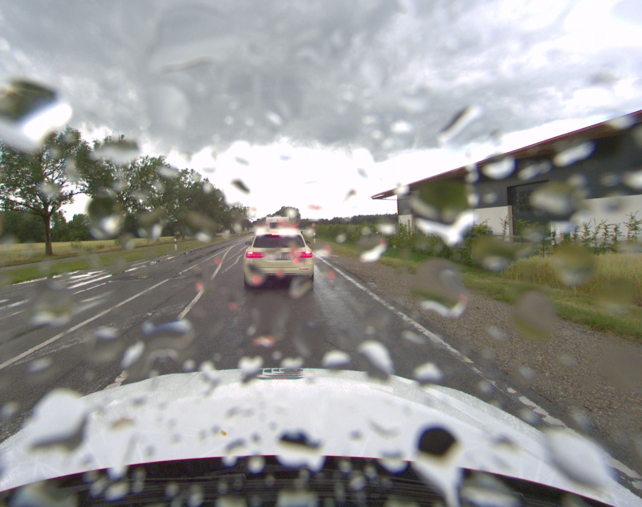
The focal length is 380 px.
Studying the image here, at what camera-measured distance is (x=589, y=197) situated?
32194mm

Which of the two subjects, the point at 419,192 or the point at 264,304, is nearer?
the point at 264,304

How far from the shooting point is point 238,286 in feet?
31.1

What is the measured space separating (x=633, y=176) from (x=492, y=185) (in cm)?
1651

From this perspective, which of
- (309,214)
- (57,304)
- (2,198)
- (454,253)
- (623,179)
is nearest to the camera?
(57,304)

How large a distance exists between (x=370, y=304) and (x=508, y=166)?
39.7 meters

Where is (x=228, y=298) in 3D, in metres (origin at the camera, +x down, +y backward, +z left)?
(0.94, -7.99, 2.01)

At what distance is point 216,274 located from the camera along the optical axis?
474 inches

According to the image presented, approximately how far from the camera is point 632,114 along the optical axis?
22.1 meters

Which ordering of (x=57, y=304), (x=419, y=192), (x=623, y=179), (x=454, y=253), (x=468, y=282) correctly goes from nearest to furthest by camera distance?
1. (x=57, y=304)
2. (x=468, y=282)
3. (x=454, y=253)
4. (x=623, y=179)
5. (x=419, y=192)

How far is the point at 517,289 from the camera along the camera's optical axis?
9.74 metres

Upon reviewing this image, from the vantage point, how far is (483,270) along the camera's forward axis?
14.9 meters

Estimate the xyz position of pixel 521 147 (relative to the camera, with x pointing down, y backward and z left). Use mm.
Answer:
(-8178, -31140, -15109)

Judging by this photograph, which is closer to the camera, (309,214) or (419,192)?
(309,214)

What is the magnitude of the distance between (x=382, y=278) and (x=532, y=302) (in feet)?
14.4

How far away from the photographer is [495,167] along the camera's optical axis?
43.9 m

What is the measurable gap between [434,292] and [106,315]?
7.00m

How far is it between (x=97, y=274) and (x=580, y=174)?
3519 centimetres

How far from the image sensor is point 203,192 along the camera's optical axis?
64017 mm

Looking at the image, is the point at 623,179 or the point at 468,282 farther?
the point at 623,179

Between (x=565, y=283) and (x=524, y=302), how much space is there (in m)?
3.44

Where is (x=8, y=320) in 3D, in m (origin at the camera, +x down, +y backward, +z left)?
(1.22, -6.25, 5.69)

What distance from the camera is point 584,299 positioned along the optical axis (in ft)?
29.4
